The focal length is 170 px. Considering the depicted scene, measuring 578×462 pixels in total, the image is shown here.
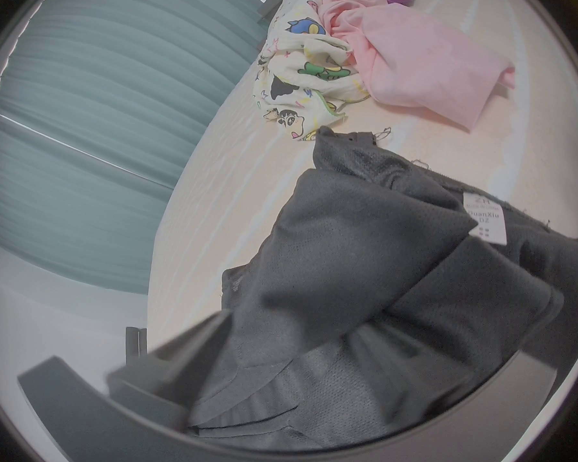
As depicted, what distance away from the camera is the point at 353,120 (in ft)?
0.431

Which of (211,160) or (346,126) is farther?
(211,160)

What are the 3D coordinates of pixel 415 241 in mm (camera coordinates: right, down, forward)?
(59, 5, 67)

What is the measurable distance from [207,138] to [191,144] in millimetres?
648

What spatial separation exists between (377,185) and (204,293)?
25.0cm

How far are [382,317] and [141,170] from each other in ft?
5.316

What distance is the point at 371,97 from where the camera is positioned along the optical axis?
0.122 meters

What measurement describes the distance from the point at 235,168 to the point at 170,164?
1255 millimetres

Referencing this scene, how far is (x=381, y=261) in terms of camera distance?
0.254 ft

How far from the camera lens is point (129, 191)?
1.029 metres

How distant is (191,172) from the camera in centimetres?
59.7

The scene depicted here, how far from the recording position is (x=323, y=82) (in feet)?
0.388

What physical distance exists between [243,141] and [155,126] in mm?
1217

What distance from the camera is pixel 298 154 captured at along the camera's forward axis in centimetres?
16.8

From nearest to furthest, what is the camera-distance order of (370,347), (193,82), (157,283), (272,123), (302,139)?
(370,347) → (302,139) → (272,123) → (157,283) → (193,82)

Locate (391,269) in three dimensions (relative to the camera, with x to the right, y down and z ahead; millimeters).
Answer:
(50, 19, 73)

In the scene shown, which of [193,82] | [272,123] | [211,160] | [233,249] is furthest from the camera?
[193,82]

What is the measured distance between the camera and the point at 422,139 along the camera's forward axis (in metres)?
0.087

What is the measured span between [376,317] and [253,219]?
0.502 ft

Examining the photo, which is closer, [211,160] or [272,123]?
[272,123]

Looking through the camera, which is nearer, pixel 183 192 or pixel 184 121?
pixel 183 192

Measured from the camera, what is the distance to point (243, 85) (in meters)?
0.547

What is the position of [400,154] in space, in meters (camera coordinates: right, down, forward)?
(0.078, -0.052, 0.097)
